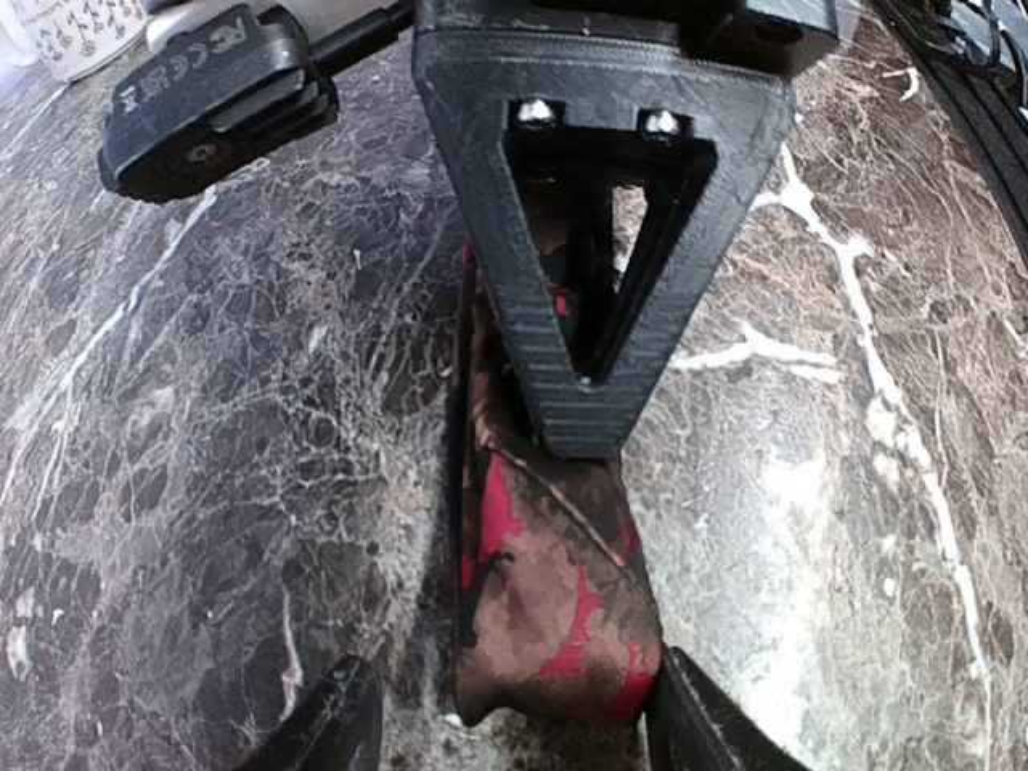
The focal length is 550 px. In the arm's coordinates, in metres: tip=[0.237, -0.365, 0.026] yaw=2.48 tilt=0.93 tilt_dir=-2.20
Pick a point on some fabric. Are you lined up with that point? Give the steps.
Fabric: pixel (558, 625)
Spot straight below the gripper: (513, 680)
Error right in the image ~ 0.008 m
Error up in the image ~ 0.009 m
Image right, in the arm's axes = (cos(yaw), sin(yaw)) = (cos(2.48), sin(2.48)) = (-0.789, 0.614)
Image up, in the arm's axes = (-sin(yaw), cos(yaw)) = (-0.614, -0.789)
Move = error right * image right + error up * image up = 0.008 * (-0.789, 0.614) + 0.009 * (-0.614, -0.789) = (-0.012, -0.002) m
Goal = tip + move = (0.237, -0.365) + (-0.012, -0.002) = (0.225, -0.367) m
Distance to move = sqrt((-0.012)**2 + (-0.002)**2) = 0.012 m
Lined up (within 0.02 m)? 0.012 < 0.02, so yes
